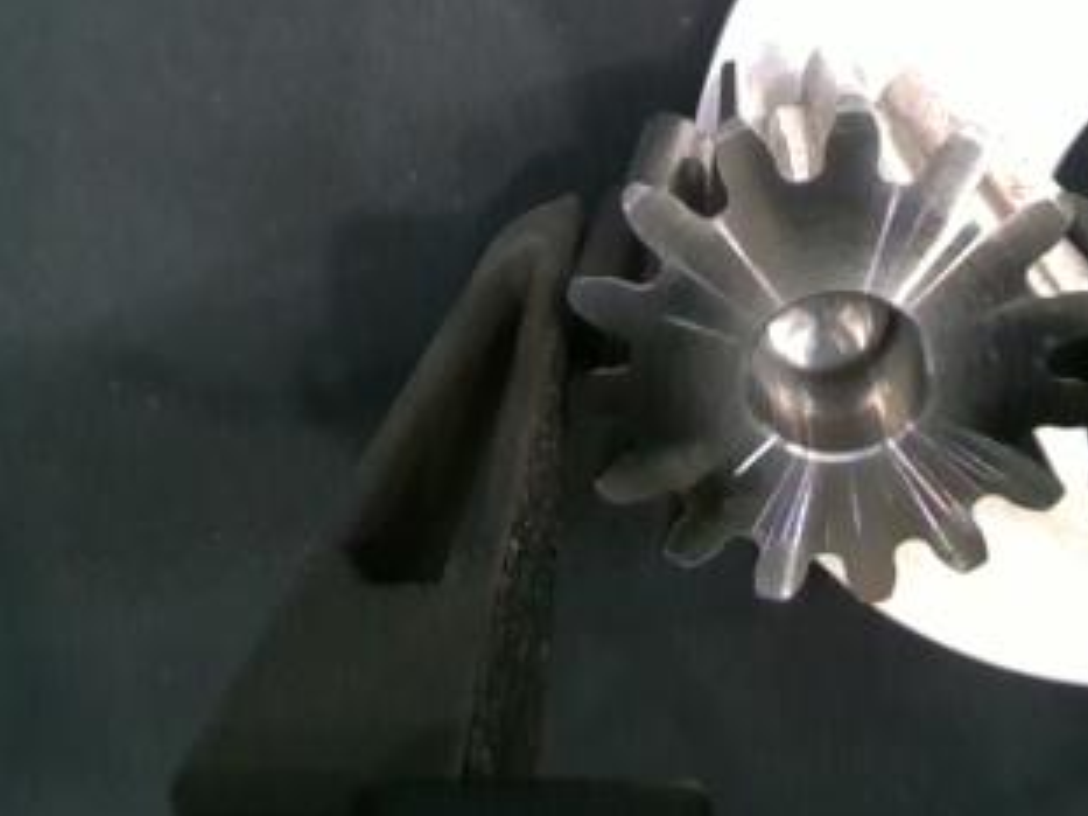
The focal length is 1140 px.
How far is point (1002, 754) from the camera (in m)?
0.18
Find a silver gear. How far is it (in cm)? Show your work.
Pixel: (841, 330)
Edges: (747, 537), (923, 159)
Size in the image = sqrt((923 - 747)^2 + (537 - 159)^2) = 417 px
Actual size: about 3.8 cm
Depth = focal length * actual size / size in the image = 1140 * 3.8 / 417 = 10.4 cm
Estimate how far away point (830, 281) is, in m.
0.10
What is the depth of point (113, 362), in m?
0.16
